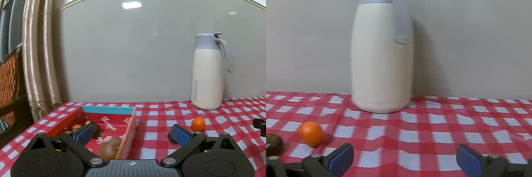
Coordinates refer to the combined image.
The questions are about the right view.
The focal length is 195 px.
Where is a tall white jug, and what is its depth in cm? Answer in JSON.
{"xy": [382, 46], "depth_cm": 33.5}
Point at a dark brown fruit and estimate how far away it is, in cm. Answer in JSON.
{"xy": [270, 144], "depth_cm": 22.5}
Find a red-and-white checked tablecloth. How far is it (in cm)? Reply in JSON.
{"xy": [463, 127], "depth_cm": 34.8}
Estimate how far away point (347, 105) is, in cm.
39.9
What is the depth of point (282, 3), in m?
0.414
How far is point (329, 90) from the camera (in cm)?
50.8
